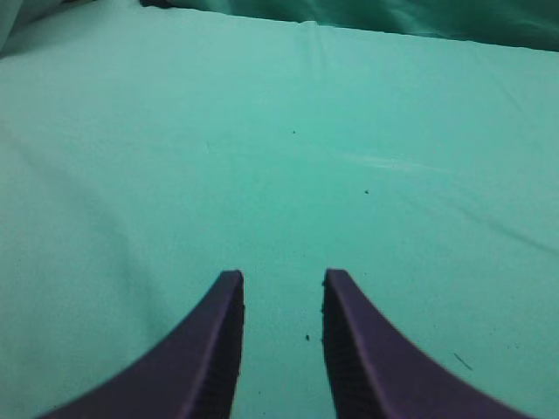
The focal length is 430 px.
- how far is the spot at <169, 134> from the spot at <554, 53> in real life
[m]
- About 0.547 meters
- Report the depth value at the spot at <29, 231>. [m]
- About 0.300 meters
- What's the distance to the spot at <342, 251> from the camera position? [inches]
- About 12.1 inches
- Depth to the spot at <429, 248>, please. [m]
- About 0.315 meters
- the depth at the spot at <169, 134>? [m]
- About 0.395 meters
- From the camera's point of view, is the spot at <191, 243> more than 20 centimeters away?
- Yes
